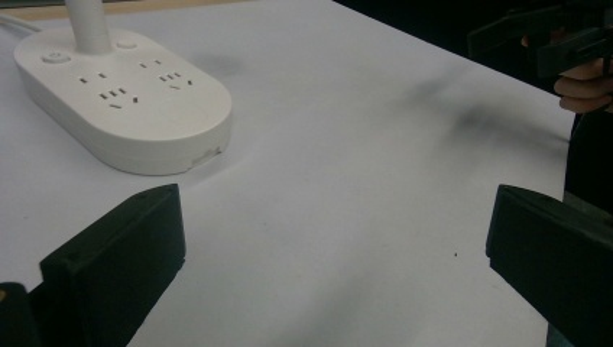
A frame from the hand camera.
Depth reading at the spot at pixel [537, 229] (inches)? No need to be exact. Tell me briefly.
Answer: 3 in from the camera.
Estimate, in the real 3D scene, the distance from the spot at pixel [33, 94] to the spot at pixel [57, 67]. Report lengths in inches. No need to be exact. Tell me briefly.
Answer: Somewhere around 1 in.
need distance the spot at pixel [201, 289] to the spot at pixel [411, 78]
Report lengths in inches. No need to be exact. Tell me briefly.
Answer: Around 14 in, point to point.
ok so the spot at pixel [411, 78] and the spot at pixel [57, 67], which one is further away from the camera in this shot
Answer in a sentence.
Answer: The spot at pixel [411, 78] is farther.
